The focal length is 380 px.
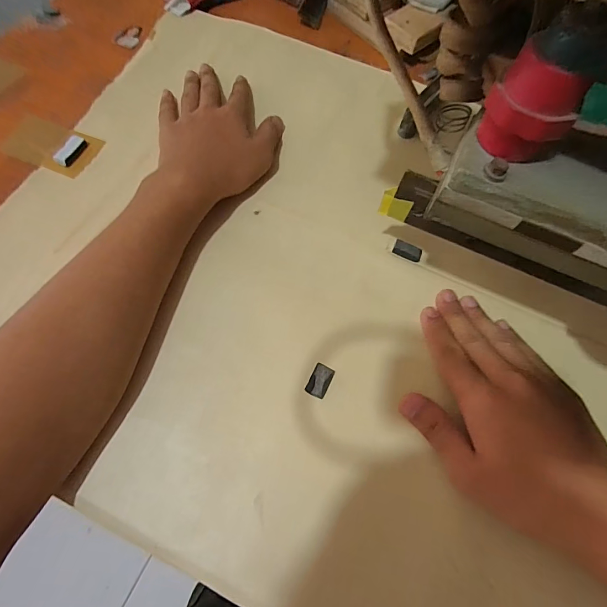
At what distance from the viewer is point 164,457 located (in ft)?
0.820

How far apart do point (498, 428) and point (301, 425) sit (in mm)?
123

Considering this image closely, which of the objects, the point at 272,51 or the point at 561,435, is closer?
the point at 561,435

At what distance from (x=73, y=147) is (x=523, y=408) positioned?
41.1cm

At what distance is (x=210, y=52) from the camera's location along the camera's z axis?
40.8cm

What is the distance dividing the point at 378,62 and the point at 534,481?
1.412ft

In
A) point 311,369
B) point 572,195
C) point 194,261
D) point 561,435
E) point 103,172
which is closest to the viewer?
point 572,195

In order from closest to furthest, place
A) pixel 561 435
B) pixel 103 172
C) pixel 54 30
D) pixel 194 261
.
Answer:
1. pixel 561 435
2. pixel 194 261
3. pixel 103 172
4. pixel 54 30

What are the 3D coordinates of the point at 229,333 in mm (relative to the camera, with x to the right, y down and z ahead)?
(-56, 23, 285)

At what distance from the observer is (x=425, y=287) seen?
0.308 meters

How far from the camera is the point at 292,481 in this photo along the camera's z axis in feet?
0.807

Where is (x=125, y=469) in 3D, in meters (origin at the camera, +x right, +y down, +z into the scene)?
(-0.116, 0.108, 0.247)

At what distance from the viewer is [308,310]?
11.63 inches

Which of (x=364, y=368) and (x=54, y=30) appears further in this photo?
(x=54, y=30)

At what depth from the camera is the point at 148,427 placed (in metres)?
0.257

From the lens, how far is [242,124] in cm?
33.1

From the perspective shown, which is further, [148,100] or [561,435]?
[148,100]

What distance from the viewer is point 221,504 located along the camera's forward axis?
239mm

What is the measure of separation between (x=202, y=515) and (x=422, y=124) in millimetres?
271

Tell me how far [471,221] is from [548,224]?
0.117 feet

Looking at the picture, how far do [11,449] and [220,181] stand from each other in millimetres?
216

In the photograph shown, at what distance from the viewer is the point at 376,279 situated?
309mm

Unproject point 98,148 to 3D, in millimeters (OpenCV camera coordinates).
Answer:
(-191, -143, 351)
